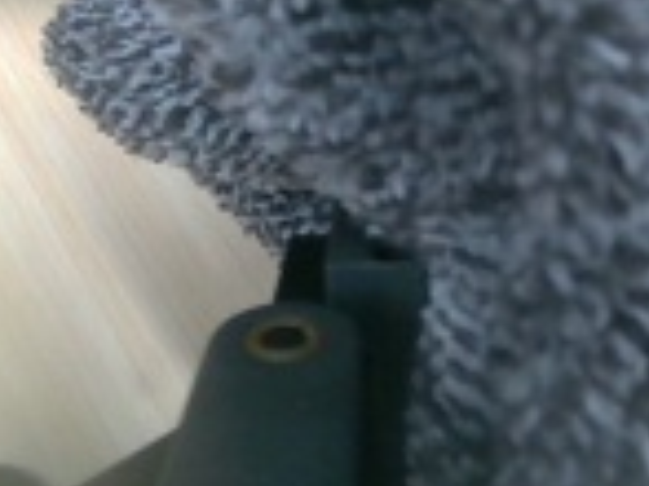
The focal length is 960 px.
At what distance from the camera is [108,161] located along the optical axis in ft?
0.540

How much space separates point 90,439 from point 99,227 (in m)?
0.033

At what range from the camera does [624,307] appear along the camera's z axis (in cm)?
6.4

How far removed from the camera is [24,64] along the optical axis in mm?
174

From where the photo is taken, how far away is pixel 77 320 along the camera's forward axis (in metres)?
0.157

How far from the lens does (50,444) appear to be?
0.497 ft

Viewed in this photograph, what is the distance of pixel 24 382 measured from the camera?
155 mm

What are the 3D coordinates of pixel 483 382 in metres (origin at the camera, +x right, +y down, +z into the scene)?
(0.013, 0.011, 0.077)

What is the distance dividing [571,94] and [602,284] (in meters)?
0.013

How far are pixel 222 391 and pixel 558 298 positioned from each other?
2.5 centimetres

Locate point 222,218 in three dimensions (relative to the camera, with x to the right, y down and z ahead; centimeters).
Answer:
(-1.6, -0.4, 15.7)

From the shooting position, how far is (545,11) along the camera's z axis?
0.197ft

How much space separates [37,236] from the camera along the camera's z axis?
16.3cm

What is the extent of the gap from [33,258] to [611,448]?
0.116 meters

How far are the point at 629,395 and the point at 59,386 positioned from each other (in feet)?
0.354

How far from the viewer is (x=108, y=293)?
0.516 feet

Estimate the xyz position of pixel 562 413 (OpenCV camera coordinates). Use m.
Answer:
(0.018, 0.012, 0.070)
